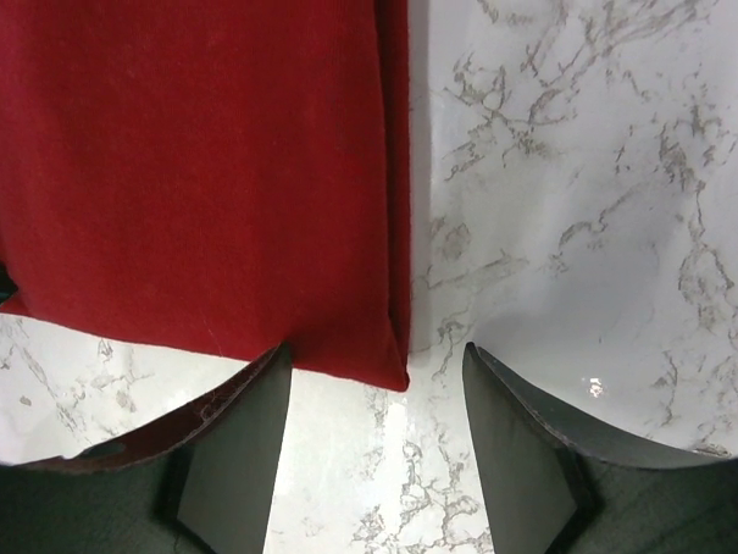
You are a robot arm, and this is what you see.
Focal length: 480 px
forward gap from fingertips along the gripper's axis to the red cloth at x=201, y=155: 4.3 cm.
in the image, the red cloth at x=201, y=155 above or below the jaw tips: Above.
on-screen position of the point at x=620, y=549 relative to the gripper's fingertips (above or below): Below.
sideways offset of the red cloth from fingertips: Left: 5.2 cm.
